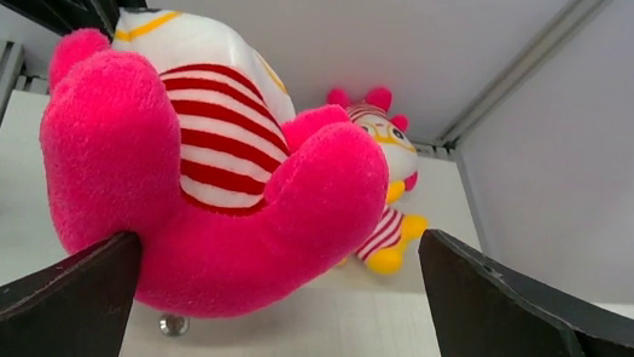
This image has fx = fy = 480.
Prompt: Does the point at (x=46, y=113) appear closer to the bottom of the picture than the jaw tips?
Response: No

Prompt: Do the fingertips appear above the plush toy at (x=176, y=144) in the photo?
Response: No

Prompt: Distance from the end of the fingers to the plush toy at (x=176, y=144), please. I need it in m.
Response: Approximately 0.044m

